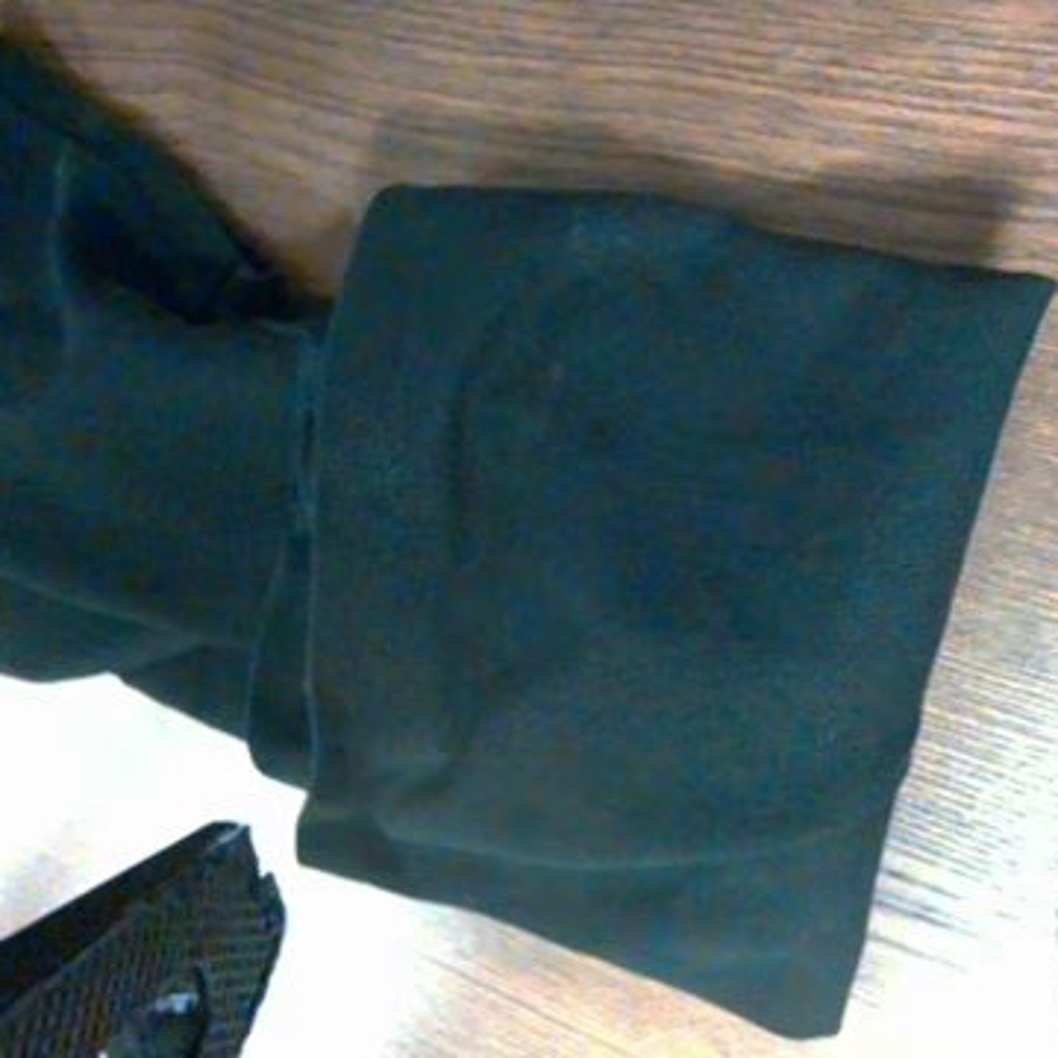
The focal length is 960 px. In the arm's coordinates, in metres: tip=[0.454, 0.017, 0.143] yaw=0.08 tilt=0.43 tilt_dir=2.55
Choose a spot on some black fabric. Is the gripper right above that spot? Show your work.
Black fabric: pixel (518, 545)
Going straight down, the gripper lands at: (855, 600)
Error right in the image ≈ -0.083 m
Error up in the image ≈ 0.007 m
Image right, in the arm's axes = (cos(yaw), sin(yaw)) = (cos(0.08), sin(0.08)) = (0.997, 0.080)
Image up, in the arm's axes = (-sin(yaw), cos(yaw)) = (-0.080, 0.997)
Move = error right · image right + error up · image up = -0.083 · (0.997, 0.080) + 0.007 · (-0.080, 0.997) = (-0.083, 0.000) m
Goal = tip + move = (0.454, 0.017) + (-0.083, 0.000) = (0.371, 0.017) m
Distance to move = √((-0.083)² + 0.000²) = 0.083 m
Lined up (within 0.02 m)? 0.083 ≥ 0.02, so no
